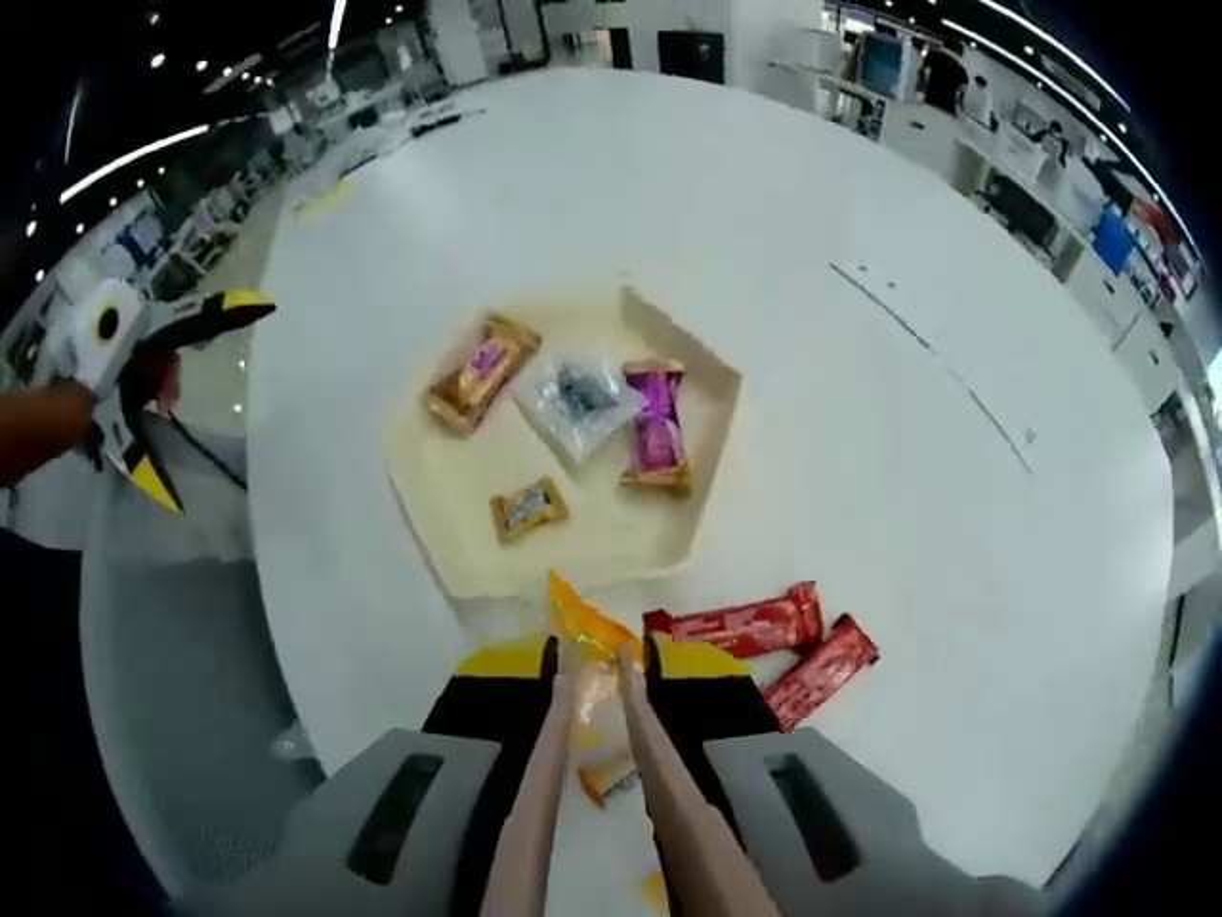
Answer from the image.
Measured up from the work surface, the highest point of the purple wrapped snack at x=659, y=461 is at 24 mm.
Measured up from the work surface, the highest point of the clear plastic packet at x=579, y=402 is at 24 mm.
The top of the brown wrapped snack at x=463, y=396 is 31 mm above the work surface.
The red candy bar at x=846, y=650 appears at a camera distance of 166 mm.
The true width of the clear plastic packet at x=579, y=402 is 60 mm.
